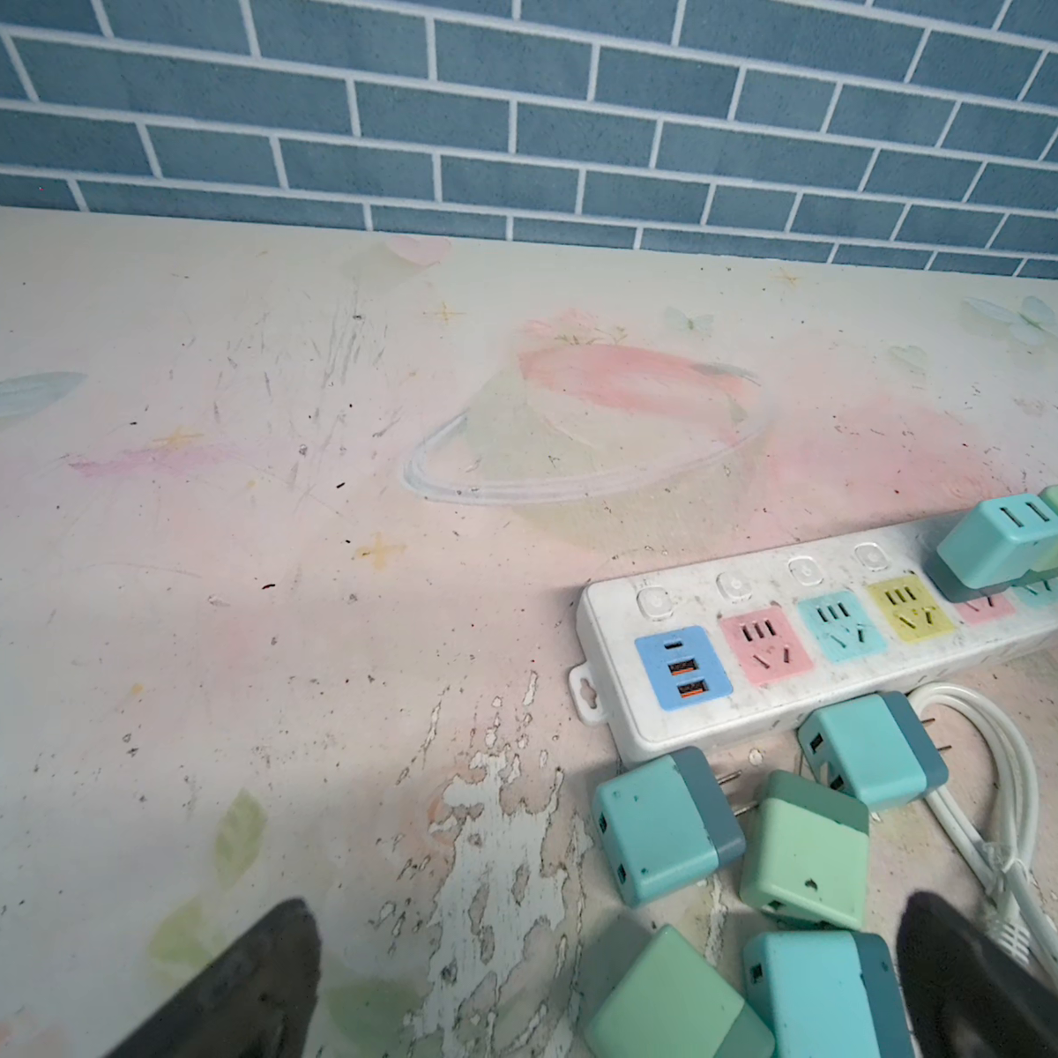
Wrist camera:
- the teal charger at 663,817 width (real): 5 cm
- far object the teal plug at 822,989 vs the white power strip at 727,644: the white power strip
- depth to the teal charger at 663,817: 22 cm
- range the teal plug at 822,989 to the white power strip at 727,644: 12 cm
